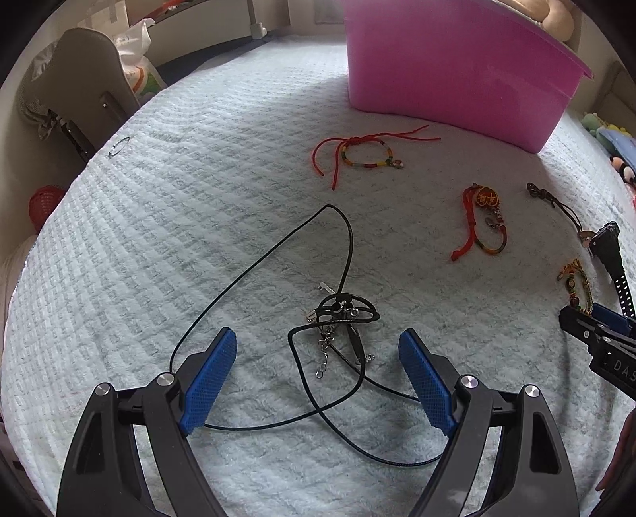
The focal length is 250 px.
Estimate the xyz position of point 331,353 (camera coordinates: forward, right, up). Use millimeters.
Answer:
(121, 7, -45)

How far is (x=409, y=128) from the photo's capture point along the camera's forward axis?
23.0 centimetres

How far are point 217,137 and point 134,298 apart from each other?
196 mm

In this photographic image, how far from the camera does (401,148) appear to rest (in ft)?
0.681

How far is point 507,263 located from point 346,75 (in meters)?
0.395

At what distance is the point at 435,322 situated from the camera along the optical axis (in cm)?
12.5

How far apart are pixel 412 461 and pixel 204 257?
0.176 m

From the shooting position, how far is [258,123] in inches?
9.54

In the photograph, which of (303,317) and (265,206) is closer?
(303,317)

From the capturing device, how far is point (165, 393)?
2.49 inches

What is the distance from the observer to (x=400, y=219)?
0.532 feet

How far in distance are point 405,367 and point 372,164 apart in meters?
0.159

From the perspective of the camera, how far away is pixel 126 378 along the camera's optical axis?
110 mm

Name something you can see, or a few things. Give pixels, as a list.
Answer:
- red knotted bracelet (481, 222)
- thin wire ring (119, 146)
- white plastic bag (134, 52)
- tangled black cord necklace (338, 313)
- red string bracelet (357, 151)
- pink plastic bin (449, 67)

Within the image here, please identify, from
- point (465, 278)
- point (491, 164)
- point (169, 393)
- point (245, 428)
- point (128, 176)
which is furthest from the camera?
point (128, 176)

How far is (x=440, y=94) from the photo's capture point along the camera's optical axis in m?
0.203

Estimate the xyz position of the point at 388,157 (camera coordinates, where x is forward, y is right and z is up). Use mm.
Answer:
(198, 64, 97)

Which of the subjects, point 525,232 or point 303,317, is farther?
point 525,232
